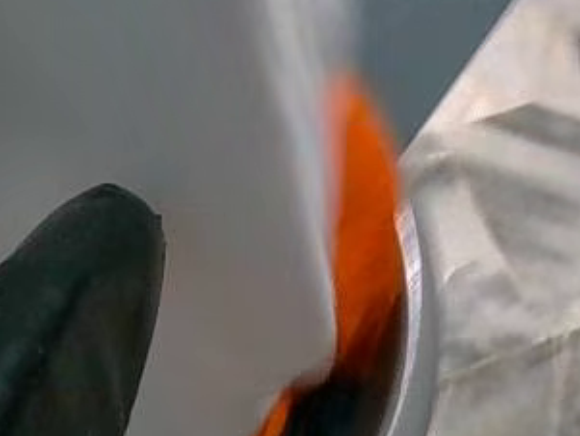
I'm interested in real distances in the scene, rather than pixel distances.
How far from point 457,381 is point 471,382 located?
18mm

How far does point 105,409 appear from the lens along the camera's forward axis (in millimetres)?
81

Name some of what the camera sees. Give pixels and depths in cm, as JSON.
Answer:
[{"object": "basin", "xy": [394, 419], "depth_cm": 22.3}]

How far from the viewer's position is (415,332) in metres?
0.26

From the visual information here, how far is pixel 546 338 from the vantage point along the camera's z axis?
995 mm

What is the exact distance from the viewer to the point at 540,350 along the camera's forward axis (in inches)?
38.70

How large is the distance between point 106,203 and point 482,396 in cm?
89.6

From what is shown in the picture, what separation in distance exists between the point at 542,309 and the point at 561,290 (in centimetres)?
4.8

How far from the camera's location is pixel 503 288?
3.368 feet

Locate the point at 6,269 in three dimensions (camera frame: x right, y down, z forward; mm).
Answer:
(-27, 5, 79)

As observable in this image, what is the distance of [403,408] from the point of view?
9.07 inches

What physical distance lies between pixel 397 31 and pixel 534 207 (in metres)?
0.80

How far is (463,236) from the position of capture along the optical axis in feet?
3.49

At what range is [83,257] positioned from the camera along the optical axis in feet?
0.27

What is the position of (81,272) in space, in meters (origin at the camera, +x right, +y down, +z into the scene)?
(-0.020, 0.005, 0.078)
